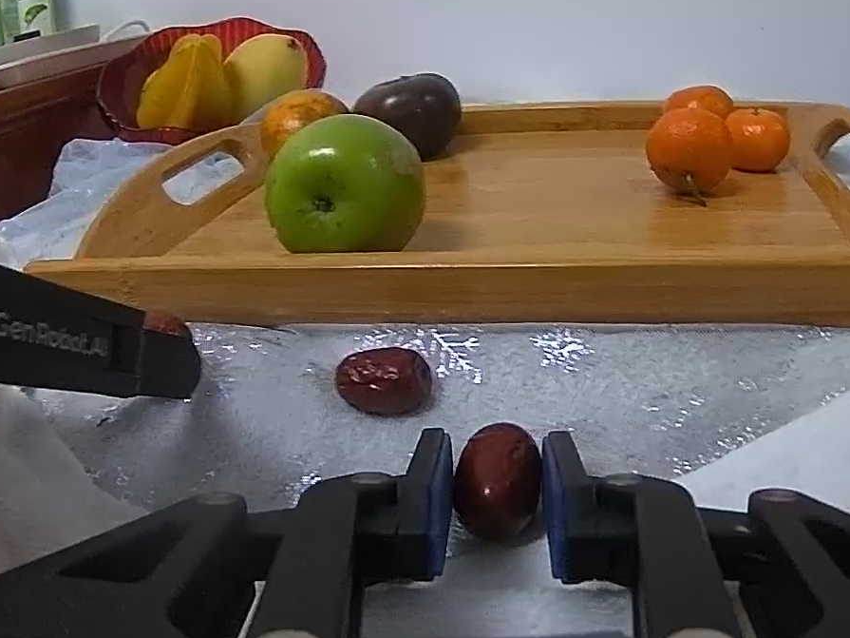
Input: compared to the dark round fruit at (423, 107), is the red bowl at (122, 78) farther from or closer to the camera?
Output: farther
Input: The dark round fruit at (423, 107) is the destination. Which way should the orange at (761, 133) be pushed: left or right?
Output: left
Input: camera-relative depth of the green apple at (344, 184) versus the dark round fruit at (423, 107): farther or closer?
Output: closer
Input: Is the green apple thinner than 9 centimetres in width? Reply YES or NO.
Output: YES
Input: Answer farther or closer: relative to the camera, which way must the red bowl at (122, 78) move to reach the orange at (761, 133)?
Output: closer
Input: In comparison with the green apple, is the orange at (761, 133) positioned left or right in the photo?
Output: right
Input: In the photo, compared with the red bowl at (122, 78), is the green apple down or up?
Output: down
